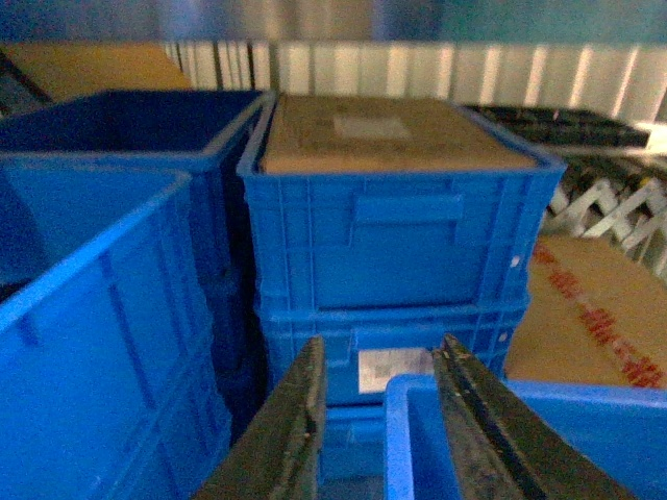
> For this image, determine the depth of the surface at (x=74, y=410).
~25.3 cm
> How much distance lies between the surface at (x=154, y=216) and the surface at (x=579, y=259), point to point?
~81.7 cm
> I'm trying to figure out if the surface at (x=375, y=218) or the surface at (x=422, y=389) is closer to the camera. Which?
the surface at (x=422, y=389)
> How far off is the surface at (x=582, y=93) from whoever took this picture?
~139.6 cm
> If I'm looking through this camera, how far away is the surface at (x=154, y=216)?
~32.3 cm
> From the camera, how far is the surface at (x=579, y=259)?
~85.3 cm
